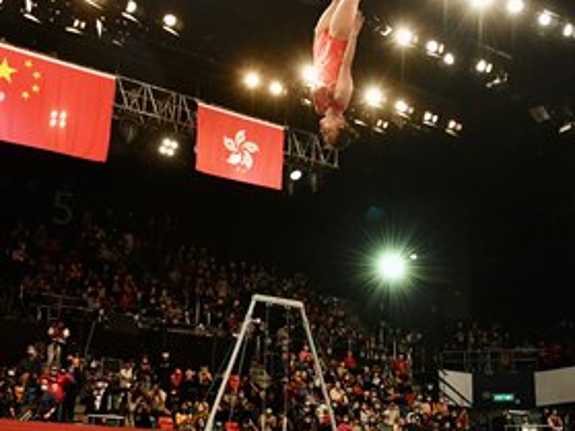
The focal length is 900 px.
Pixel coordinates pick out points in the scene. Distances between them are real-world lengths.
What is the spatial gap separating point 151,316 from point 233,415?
3567 mm

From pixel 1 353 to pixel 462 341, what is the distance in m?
12.2

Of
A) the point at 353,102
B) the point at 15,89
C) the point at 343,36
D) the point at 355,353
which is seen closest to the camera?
the point at 343,36

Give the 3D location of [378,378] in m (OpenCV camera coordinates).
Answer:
(2.07, 3.71, 20.38)

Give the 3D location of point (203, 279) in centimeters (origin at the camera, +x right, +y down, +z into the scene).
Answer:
(-204, 157, 2260)

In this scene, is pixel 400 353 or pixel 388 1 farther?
pixel 400 353

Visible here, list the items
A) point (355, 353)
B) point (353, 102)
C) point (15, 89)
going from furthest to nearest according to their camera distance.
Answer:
point (355, 353) > point (353, 102) > point (15, 89)

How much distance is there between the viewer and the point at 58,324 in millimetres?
17628

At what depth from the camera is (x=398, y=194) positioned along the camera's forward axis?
2516 cm

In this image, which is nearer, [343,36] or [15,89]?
[343,36]

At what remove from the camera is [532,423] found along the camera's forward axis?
19643 millimetres

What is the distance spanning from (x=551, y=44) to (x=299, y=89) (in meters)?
5.22

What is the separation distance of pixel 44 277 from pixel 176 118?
4.69 meters

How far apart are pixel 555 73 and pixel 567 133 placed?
9.34 ft

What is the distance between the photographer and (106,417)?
50.7 feet

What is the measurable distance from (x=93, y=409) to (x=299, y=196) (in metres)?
10.6

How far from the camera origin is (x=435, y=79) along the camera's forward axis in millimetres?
19652

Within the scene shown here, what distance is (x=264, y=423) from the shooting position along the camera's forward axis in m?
16.1

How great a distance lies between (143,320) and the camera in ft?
62.6

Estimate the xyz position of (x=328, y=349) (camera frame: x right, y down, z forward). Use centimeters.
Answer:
(98, 312, 2100)

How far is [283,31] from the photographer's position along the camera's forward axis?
17487mm

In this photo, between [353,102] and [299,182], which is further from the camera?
[299,182]

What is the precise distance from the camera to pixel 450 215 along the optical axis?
25.9 m
